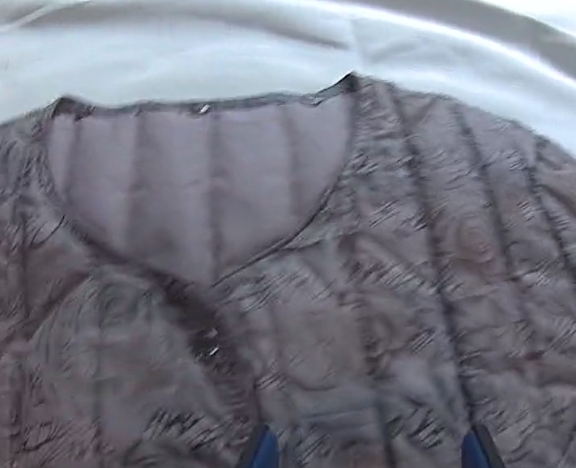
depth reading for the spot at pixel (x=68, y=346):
172 mm
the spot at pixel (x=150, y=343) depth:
175 mm
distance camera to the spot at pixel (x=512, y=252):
205 mm
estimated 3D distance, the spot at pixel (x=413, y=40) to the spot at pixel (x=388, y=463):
265 mm
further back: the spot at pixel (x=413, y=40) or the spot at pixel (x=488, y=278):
The spot at pixel (x=413, y=40)
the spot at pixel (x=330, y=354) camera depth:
177 mm
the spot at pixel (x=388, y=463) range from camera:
154 mm
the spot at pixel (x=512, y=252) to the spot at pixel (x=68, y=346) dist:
189 mm
